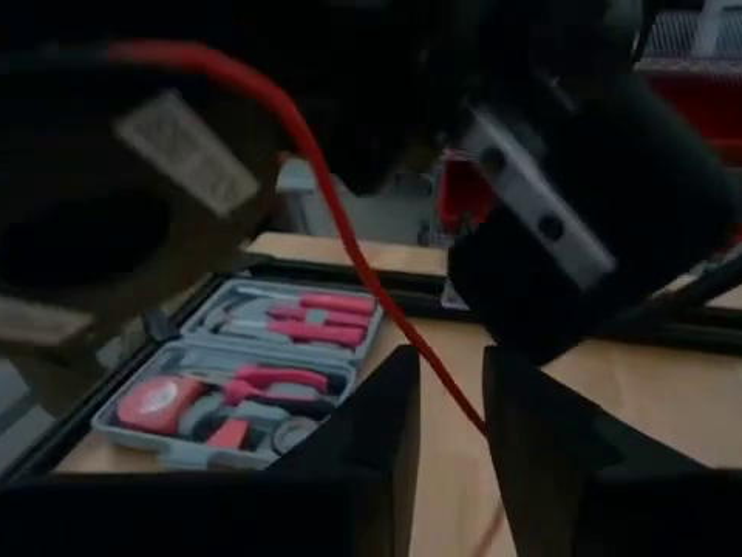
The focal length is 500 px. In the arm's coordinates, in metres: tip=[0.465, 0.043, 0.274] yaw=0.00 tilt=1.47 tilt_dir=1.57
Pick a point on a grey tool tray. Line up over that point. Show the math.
Grey tool tray: pixel (204, 452)
Going straight down, the gripper lands: below the image
Offset right in the image: about -0.161 m
Offset up in the image: about 0.199 m
Image right, in the arm's axes = (cos(yaw), sin(yaw)) = (cos(0.00), sin(0.00)) = (1.000, 0.000)
Image up, in the arm's axes = (-sin(yaw), cos(yaw)) = (0.000, 1.000)
Move = offset right * image right + offset up * image up = -0.161 * (1.000, 0.000) + 0.199 * (0.000, 1.000) = (-0.161, 0.199) m
Goal = tip + move = (0.465, 0.043) + (-0.161, 0.199) = (0.304, 0.242) m
Length of the move = sqrt((-0.161)^2 + 0.199^2) = 0.256 m
Lined up before moving (within 0.02 m)? 0.256 >= 0.02, so no
